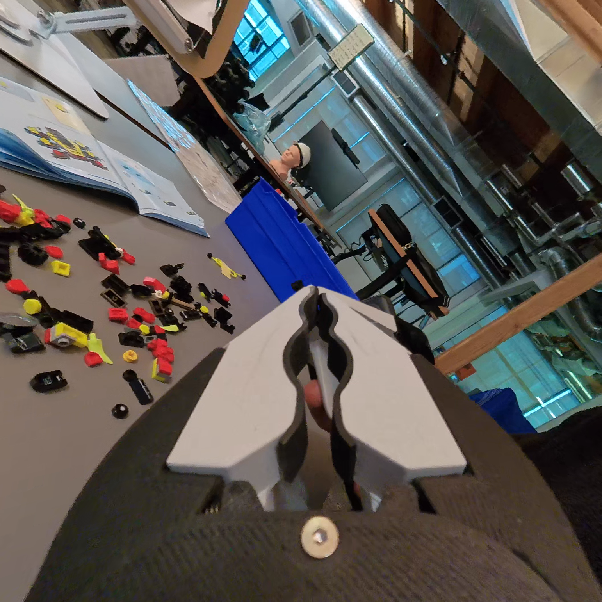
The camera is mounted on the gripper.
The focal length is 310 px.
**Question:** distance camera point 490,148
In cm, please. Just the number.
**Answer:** 441.4

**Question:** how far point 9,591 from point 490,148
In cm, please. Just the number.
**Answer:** 560.3

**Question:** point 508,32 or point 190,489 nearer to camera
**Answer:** point 190,489

